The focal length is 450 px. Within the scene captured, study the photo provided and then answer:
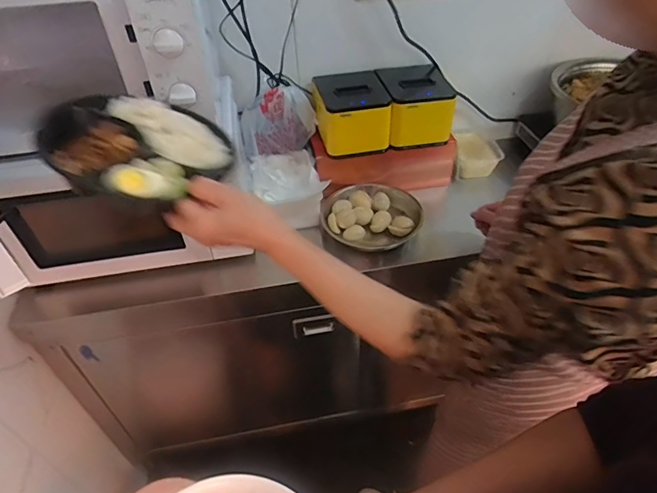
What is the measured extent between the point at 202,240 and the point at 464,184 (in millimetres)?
802

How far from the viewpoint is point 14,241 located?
808 millimetres

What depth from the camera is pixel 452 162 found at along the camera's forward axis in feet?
3.52

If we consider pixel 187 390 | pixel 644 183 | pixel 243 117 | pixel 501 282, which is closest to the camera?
pixel 644 183

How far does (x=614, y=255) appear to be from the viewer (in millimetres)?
328

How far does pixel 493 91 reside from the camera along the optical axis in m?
1.25

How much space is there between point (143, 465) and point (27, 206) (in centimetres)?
92.6

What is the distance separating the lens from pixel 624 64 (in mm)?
451

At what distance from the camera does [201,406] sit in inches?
55.60

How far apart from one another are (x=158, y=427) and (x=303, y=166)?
0.92m

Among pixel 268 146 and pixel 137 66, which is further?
pixel 268 146

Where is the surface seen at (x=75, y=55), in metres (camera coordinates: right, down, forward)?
(-0.455, -0.343, 0.821)

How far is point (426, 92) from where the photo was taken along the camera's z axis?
929mm

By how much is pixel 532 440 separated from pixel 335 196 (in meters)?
0.71

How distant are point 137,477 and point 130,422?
154 mm

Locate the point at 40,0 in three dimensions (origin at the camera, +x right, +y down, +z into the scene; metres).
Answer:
(-0.377, -0.322, 0.598)

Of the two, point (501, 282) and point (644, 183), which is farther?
point (501, 282)

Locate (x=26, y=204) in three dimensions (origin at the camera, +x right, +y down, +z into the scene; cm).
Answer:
(-51.6, -7.3, 78.1)

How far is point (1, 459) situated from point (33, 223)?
1.345ft

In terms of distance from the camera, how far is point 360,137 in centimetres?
94.8

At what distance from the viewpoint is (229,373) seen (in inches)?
56.06

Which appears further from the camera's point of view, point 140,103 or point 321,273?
point 140,103

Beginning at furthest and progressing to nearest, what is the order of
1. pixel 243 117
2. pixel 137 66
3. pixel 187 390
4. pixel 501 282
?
1. pixel 187 390
2. pixel 243 117
3. pixel 137 66
4. pixel 501 282
